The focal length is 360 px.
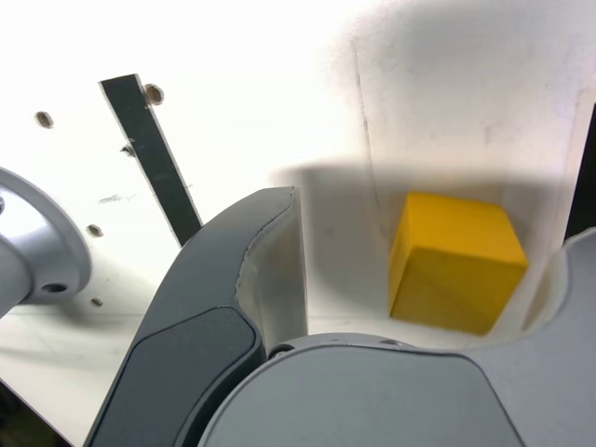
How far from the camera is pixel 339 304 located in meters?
0.208

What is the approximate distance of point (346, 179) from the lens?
0.162 m

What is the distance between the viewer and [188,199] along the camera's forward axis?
18.7 centimetres

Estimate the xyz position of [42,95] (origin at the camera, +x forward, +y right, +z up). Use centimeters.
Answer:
(16.9, -11.9, 6.0)

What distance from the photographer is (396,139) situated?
148 millimetres

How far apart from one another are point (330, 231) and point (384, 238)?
1.04 inches

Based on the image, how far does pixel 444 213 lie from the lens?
0.145 m

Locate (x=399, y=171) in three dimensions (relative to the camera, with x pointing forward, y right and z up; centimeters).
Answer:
(15.5, 4.5, 2.2)

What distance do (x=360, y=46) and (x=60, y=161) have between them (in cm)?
16.1

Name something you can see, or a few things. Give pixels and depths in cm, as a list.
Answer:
- yellow cube [455,263]: 12.7 cm
- white table [279,85]: 14.5 cm

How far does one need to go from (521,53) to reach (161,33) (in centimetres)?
13.3

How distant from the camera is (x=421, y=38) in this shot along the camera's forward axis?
0.126 metres

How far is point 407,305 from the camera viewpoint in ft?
0.466

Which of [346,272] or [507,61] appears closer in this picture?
[507,61]

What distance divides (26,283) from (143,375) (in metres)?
0.197

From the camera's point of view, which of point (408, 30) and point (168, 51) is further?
point (168, 51)

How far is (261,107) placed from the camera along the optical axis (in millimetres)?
152

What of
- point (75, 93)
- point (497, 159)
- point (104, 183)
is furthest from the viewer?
point (104, 183)
